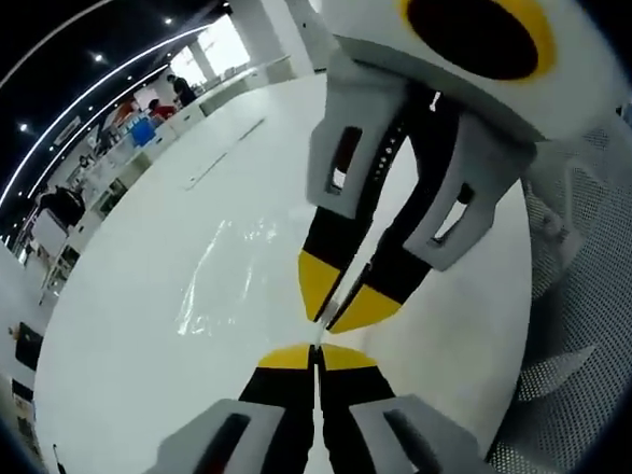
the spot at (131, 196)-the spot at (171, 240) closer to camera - The spot at (171, 240)
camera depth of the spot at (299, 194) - 29.8 centimetres
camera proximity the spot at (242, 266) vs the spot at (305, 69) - The spot at (242, 266)
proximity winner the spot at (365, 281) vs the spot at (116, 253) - The spot at (365, 281)
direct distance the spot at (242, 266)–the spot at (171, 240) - 18.4 centimetres
